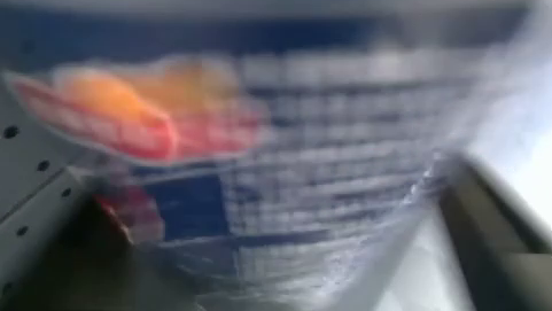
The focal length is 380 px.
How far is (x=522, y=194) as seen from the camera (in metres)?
0.25

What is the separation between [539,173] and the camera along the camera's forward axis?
10.18 inches

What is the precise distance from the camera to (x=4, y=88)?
12.1 centimetres

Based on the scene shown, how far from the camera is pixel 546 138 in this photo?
10.85 inches

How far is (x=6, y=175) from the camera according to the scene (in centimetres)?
13.9

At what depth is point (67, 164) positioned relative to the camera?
0.535 ft
